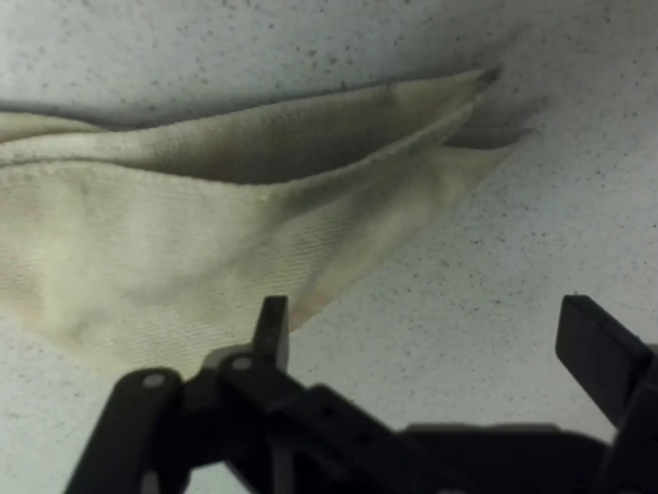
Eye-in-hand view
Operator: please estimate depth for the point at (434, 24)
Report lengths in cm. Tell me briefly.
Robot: About 18.6 centimeters.
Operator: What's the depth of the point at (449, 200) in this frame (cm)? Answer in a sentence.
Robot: I'd say 21.4 centimeters.
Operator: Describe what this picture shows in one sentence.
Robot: A folded, cream-coloured cloth lies on a pale speckled surface, with the black fingers of a gripper at the bottom and right edges of the view.
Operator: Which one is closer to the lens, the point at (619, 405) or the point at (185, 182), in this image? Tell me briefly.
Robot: Going with the point at (619, 405).
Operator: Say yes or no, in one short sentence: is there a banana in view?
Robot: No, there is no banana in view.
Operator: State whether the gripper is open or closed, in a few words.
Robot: It is open.
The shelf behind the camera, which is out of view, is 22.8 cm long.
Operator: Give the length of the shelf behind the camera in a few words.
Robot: 22.8 cm
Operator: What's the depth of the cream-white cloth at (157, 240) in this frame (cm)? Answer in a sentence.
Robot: It's about 17.6 centimeters away.
